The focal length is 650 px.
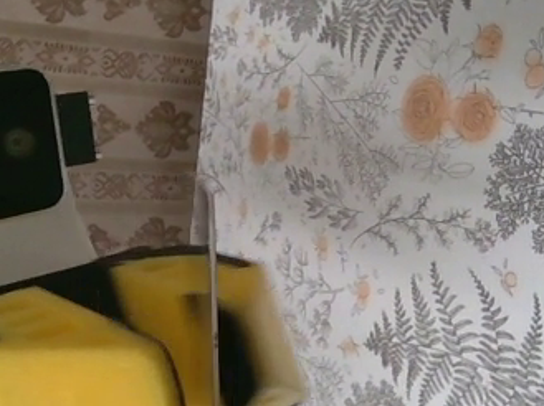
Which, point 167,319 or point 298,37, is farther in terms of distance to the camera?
point 298,37

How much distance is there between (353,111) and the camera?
46.4 cm

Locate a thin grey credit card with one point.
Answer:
(214, 294)

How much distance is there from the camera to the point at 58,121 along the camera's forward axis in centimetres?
18.5

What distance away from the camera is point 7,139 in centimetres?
17.6

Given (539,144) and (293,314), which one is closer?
(539,144)

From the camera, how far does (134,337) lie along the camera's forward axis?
112 mm

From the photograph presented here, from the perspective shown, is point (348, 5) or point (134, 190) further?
point (134, 190)

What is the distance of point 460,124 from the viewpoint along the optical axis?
374 mm

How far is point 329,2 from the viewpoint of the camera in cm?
49.3

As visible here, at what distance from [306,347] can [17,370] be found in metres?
0.417

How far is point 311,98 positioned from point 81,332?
1.366 ft

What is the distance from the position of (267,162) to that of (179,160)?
234mm

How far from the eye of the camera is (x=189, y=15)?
2.467ft

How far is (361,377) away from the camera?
1.478 ft

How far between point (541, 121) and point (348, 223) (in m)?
0.170

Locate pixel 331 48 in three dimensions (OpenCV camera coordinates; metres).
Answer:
(0.043, -0.115, 0.489)

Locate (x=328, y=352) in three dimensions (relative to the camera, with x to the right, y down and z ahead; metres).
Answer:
(0.041, 0.112, 0.486)
